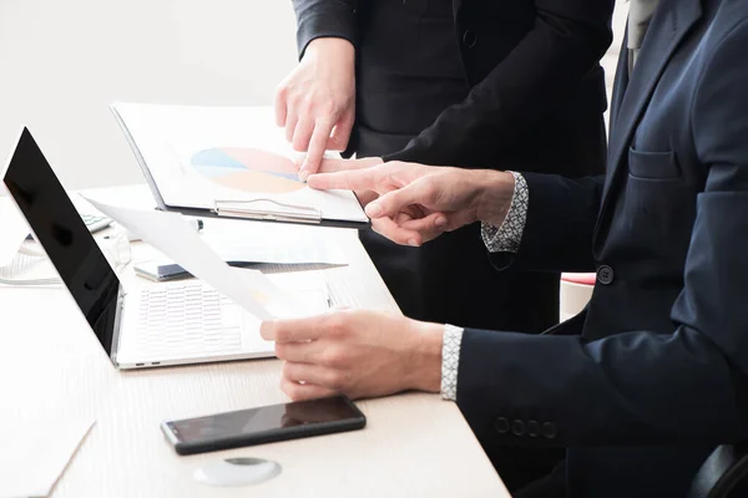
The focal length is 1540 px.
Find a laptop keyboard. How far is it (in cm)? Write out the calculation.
Position in the image: (187, 320)
Edge pixels: (139, 314), (241, 325)
Size in the image = √((241 - 139)² + (325 - 314)²) = 103 px
Physical size ≈ 9.8 cm
Distance = focal length · physical size / size in the image = 1540 · 9.8 / 103 = 146.5 cm
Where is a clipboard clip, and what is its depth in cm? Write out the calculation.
Position in the image: (268, 211)
Edge pixels: (215, 206), (321, 216)
Size in the image = √((321 - 215)² + (216 - 206)²) = 106 px
Physical size ≈ 10.3 cm
Distance = focal length · physical size / size in the image = 1540 · 10.3 / 106 = 149.6 cm
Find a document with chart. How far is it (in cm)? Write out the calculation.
Position in the image: (228, 164)
Edge pixels: (111, 107), (368, 219)
Size in the image = √((368 - 111)² + (219 - 107)²) = 280 px
Physical size ≈ 28.7 cm
Distance = focal length · physical size / size in the image = 1540 · 28.7 / 280 = 157.8 cm
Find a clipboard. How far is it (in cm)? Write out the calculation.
Position in the image: (237, 204)
Edge pixels: (140, 167), (367, 229)
Size in the image = √((367 - 140)² + (229 - 167)²) = 235 px
Physical size ≈ 22.8 cm
Distance = focal length · physical size / size in the image = 1540 · 22.8 / 235 = 149.4 cm
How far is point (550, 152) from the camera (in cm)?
191.9
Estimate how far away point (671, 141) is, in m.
1.358
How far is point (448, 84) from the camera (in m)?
1.876
